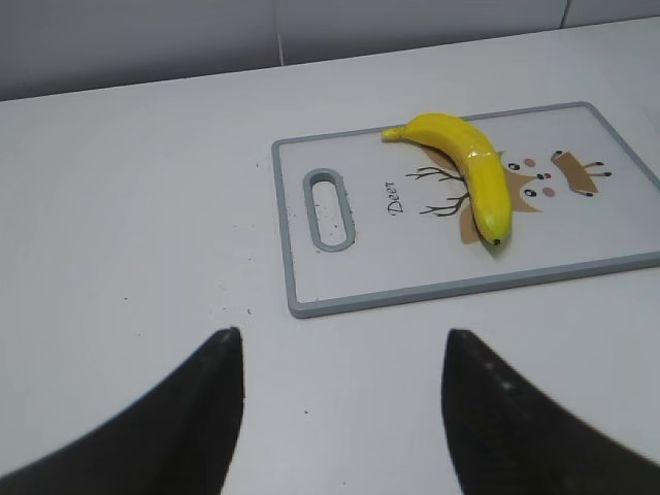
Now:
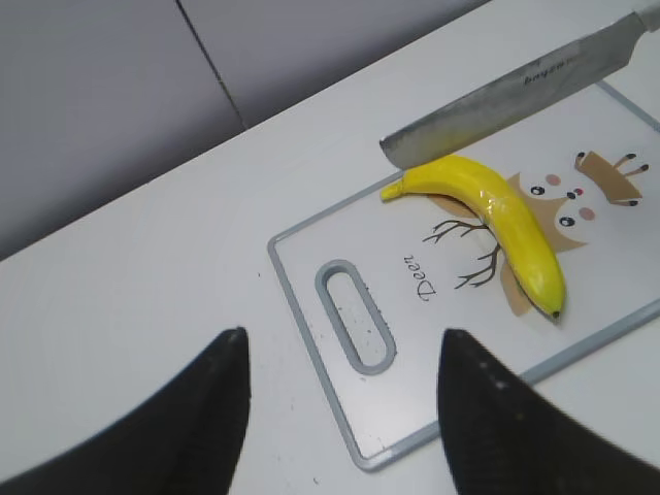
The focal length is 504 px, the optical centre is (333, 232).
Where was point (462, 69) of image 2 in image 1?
[483, 73]
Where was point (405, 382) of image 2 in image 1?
[354, 264]
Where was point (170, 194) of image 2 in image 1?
[202, 87]
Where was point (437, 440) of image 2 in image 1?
[365, 312]
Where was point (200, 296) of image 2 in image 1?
[199, 163]
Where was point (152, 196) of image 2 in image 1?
[185, 84]
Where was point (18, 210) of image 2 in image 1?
[64, 56]
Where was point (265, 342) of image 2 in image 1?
[243, 209]
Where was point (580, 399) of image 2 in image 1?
[495, 313]
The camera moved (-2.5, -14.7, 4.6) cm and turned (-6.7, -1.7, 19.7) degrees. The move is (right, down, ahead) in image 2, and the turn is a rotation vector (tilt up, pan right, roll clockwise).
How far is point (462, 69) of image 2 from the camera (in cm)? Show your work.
Same point in image 1: (483, 73)
Lens distortion: small
With the camera's turn undone = (483, 73) rotated by (6.7, 1.7, -19.7) degrees = (431, -42)
Parallax in y = -42 - 69 = -111 px
Pixels from centre = -42 - 232 = -274 px
Depth = (focal length * move down - pixels from centre * move ahead) / parallax = (504 * (-14.7) - (-274) * 4.6) / (-111) = (-7408.8 - (-1260.4)) / (-111) = -6148.4 / (-111) = 55.4 cm
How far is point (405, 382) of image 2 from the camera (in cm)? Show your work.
Same point in image 1: (354, 264)
Lens distortion: small
With the camera's turn undone = (354, 264) rotated by (6.7, 1.7, -19.7) degrees = (368, 195)
Parallax in y = 195 - 382 = -187 px
Pixels from centre = 195 - 232 = -37 px
Depth = (focal length * move down - pixels from centre * move ahead) / parallax = (504 * (-14.7) - (-37) * 4.6) / (-187) = (-7408.8 - (-170.2)) / (-187) = -7238.6 / (-187) = 38.7 cm
